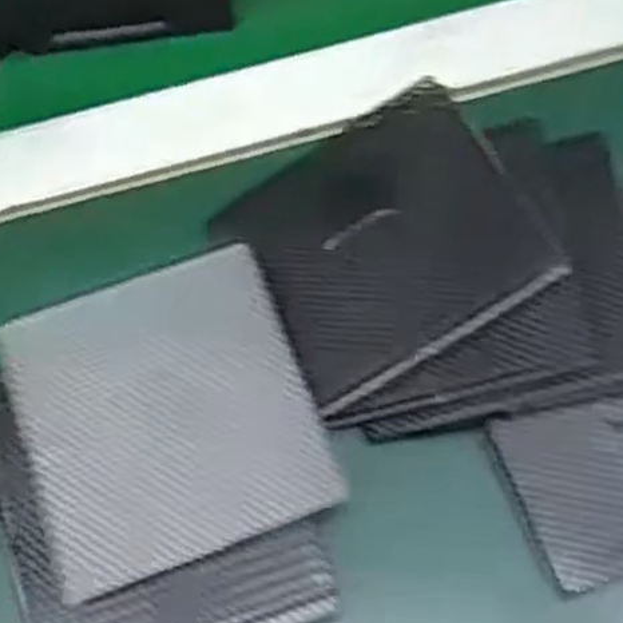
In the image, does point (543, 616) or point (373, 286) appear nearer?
point (373, 286)

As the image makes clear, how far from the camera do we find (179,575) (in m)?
0.329

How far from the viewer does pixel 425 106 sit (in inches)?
15.10

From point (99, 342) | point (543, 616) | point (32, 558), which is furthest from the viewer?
point (543, 616)

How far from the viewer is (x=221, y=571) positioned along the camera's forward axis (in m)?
0.330

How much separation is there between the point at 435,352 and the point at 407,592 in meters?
0.154

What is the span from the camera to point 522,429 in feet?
1.147

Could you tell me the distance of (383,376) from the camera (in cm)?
35.2

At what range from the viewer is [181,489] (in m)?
0.341

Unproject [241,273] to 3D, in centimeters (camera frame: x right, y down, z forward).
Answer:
(-2.6, -1.4, 37.1)

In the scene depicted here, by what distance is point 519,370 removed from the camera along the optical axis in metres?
0.345

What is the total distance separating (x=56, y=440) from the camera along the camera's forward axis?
0.348 m

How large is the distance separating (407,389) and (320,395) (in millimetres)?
31

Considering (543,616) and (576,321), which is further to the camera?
(543,616)

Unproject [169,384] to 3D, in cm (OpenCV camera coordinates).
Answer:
(-5.1, 2.6, 35.6)

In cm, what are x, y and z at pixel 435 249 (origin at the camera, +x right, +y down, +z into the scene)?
(4.6, -2.3, 36.2)

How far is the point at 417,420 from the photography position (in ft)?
1.162

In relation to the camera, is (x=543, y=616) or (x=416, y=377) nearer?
(x=416, y=377)

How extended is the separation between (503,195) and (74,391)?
171mm

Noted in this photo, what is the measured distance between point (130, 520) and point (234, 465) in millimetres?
40

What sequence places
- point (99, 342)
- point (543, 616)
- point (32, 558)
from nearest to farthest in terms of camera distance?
point (32, 558) → point (99, 342) → point (543, 616)

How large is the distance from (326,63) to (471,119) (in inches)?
3.73
